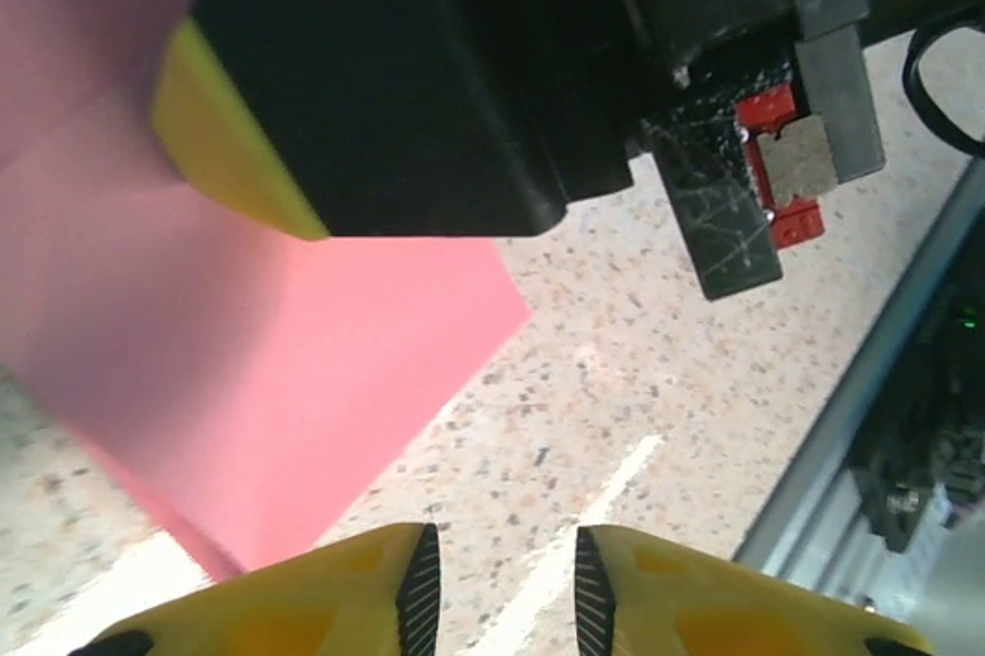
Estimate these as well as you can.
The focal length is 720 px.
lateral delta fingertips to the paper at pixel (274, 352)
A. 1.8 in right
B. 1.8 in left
B
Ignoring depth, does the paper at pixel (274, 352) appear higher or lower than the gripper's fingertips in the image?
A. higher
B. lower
A
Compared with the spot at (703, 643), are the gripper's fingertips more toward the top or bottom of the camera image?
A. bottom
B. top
B
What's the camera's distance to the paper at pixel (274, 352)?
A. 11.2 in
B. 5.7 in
B
